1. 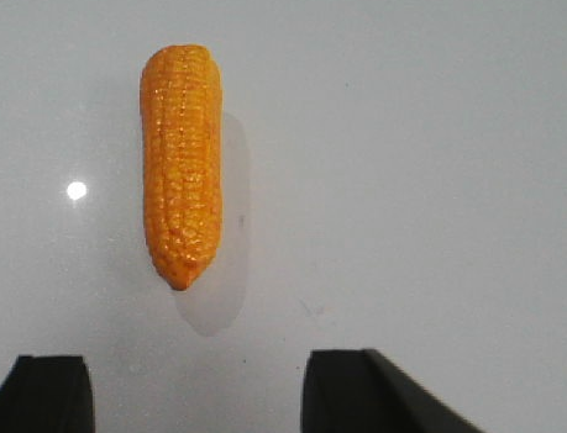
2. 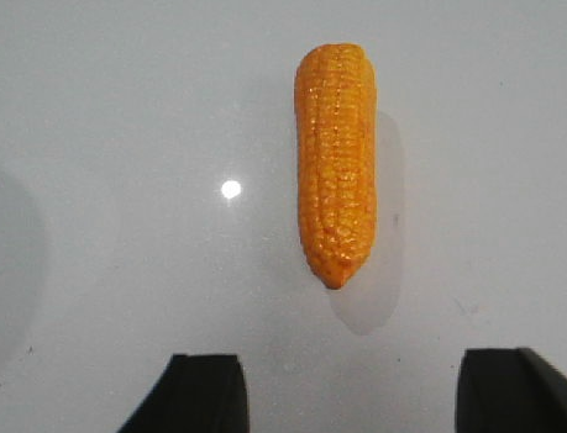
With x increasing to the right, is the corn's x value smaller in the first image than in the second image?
yes
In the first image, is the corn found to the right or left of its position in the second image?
left
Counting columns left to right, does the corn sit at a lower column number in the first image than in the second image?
yes
